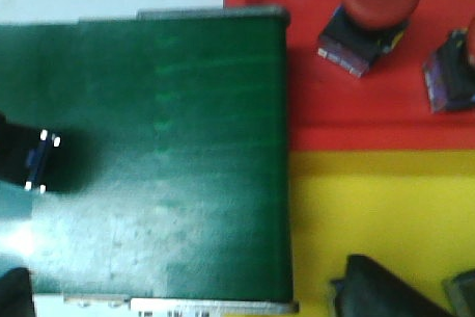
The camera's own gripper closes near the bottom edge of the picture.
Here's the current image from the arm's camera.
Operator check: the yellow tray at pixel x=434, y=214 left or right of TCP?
right

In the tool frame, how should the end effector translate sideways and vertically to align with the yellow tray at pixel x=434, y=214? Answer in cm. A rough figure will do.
14 to the right, 6 down

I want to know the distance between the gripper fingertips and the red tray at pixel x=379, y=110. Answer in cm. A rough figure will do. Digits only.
24

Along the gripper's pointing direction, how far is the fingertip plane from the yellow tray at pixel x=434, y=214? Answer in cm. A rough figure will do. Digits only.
18

